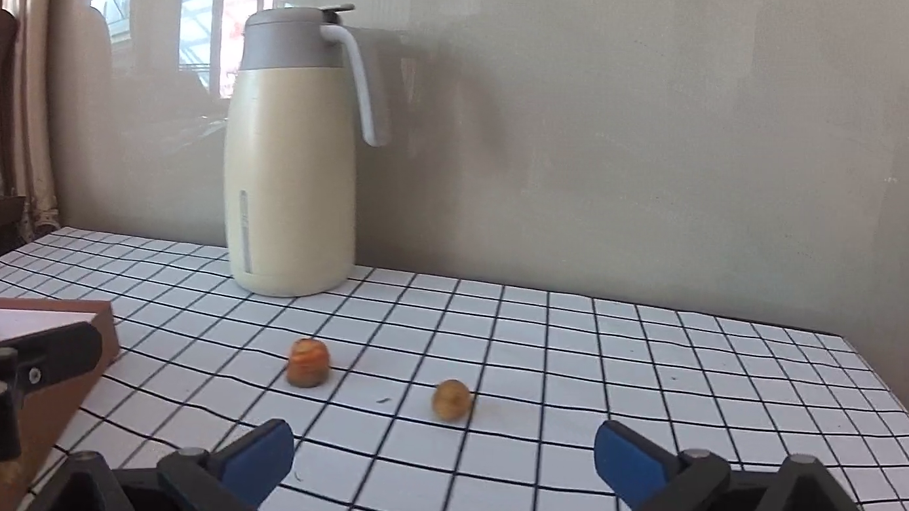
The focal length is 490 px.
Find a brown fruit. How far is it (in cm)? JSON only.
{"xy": [310, 359], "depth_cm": 33.6}
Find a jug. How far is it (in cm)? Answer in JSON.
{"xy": [288, 132], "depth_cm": 40.2}
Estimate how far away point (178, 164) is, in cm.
59.2
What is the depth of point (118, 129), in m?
0.59
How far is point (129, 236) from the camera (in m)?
0.66
